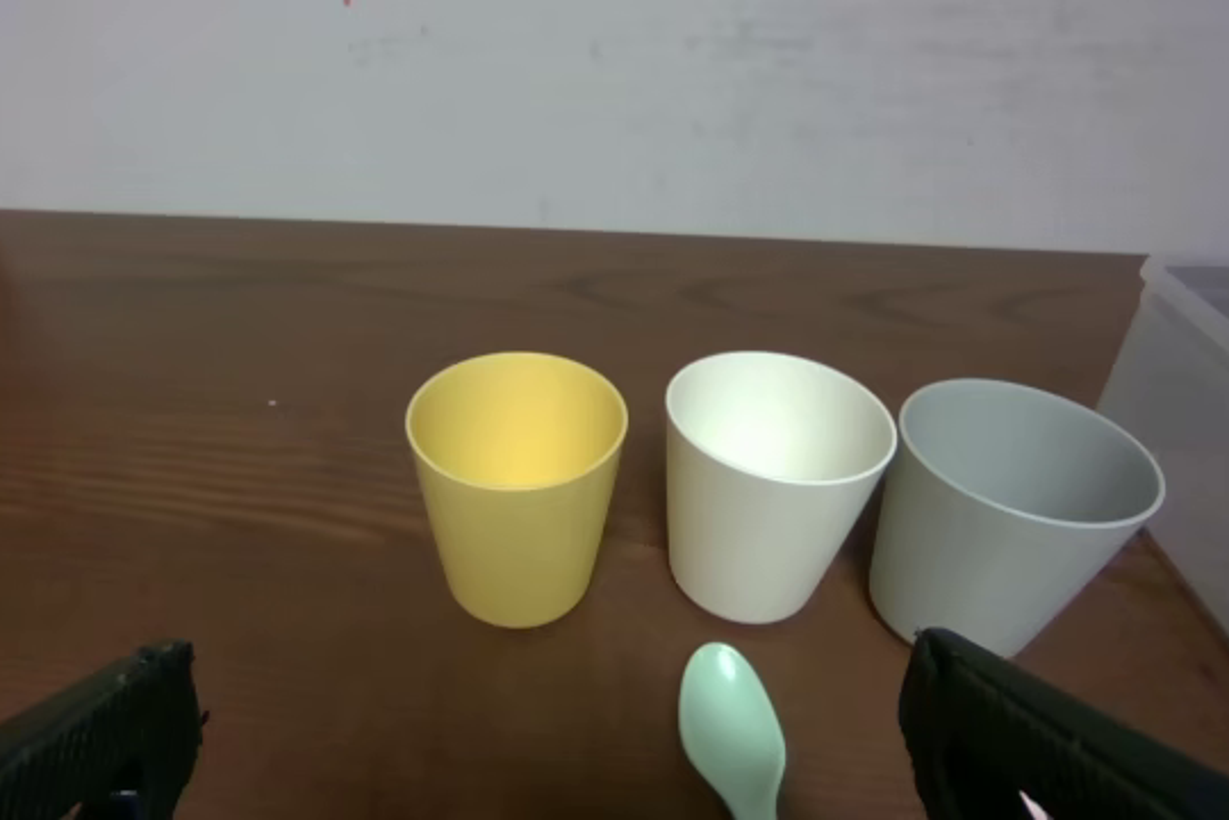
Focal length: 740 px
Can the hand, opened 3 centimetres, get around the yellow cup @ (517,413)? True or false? False
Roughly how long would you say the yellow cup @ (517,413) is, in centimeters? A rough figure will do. 10 centimetres or so.
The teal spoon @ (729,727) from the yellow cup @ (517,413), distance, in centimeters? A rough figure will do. I get 13 centimetres.
